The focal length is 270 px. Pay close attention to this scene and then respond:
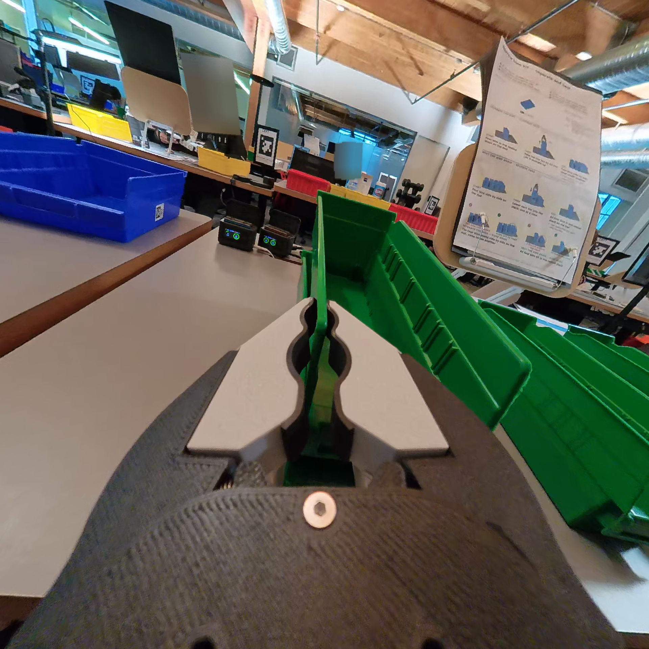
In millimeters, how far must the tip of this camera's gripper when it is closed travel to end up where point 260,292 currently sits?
325

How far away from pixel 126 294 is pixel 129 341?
0.322ft

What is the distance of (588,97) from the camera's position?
59.5 centimetres

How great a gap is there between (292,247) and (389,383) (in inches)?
24.64

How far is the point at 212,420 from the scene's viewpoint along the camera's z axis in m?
0.071

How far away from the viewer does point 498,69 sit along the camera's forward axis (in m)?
0.542

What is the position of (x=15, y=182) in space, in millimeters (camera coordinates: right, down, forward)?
(-502, -231, 442)

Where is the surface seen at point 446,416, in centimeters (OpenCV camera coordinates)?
(3.2, 2.4, 7.2)

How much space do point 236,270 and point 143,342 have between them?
10.06 inches

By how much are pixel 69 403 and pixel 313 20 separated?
720.3 centimetres

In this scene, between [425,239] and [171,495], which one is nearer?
[171,495]

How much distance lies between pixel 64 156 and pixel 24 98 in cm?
174.0

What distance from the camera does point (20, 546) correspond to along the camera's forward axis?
0.446 feet

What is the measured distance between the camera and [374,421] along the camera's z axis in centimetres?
7.1

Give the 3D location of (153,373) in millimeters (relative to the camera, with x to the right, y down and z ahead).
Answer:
(-157, 45, 250)

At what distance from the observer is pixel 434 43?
4.273m

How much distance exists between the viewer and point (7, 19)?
4.805m

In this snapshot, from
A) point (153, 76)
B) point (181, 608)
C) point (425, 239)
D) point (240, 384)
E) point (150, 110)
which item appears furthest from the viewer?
point (425, 239)

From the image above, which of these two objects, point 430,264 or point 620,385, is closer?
point 430,264

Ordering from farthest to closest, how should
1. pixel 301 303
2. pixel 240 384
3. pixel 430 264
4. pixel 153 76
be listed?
pixel 153 76 > pixel 430 264 > pixel 301 303 > pixel 240 384

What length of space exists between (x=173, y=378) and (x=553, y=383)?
1.248 feet

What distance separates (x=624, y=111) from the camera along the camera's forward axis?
15.368ft

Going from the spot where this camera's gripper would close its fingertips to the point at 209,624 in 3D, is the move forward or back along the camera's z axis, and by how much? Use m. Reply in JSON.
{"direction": "back", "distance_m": 0.114}

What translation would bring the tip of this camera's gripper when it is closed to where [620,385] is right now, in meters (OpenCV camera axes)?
(0.329, 0.082, 0.150)

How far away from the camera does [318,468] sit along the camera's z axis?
17.0 centimetres

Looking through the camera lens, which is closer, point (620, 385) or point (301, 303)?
point (301, 303)

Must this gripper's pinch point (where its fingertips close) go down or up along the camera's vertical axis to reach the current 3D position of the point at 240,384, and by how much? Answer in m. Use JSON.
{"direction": "down", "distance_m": 0.032}
